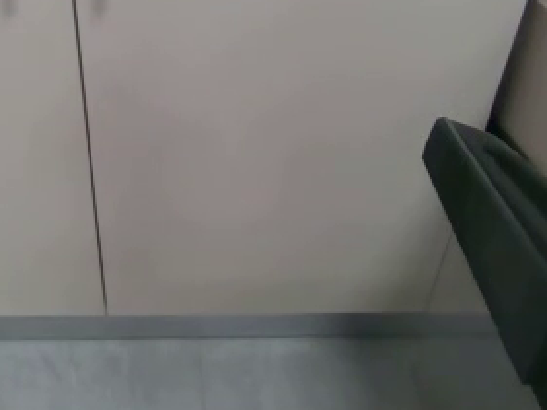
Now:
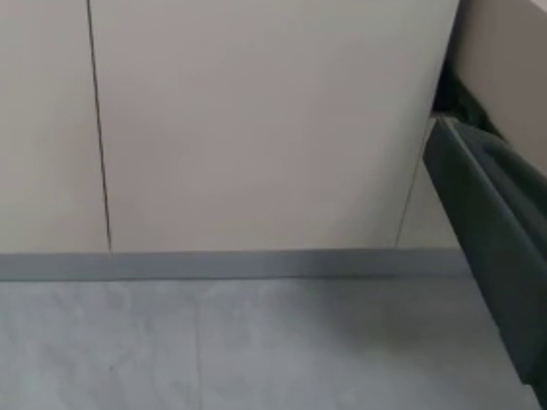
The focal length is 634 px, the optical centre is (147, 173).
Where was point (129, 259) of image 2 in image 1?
[128, 317]
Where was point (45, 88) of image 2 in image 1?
[31, 141]
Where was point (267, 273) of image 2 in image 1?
[281, 331]
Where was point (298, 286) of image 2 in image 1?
[317, 346]
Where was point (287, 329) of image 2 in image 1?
[304, 399]
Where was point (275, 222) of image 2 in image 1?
[292, 283]
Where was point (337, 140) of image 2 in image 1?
[365, 198]
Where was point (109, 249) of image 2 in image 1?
[106, 312]
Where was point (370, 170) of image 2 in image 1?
[402, 229]
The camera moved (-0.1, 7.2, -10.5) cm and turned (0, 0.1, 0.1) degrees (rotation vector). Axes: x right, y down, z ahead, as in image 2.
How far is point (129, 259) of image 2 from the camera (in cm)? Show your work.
In image 1: (128, 317)
Lens distortion: small
Without the rotation = (128, 317) rotated by (0, -0.1, -0.1) degrees = (127, 317)
Parallax in y = 317 - 259 = 58 px
Pixels from centre = 317 - 173 = 144 px
Depth = (focal length · move down - pixels from centre · move ahead) / parallax = (634 · 7.2 - 144 · (-10.5)) / 58 = (4564.8 - (-1512)) / 58 = 6076.8 / 58 = 104.8 cm
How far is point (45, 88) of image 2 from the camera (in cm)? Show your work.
In image 1: (31, 141)
Lens distortion: small
Without the rotation = (31, 141) rotated by (0, -0.1, -0.1) degrees = (30, 141)
Parallax in y = 141 - 88 = 53 px
Pixels from centre = 141 - 173 = -32 px
Depth = (focal length · move down - pixels from centre · move ahead) / parallax = (634 · 7.2 - (-32) · (-10.5)) / 53 = (4564.8 - 336) / 53 = 4228.8 / 53 = 79.8 cm
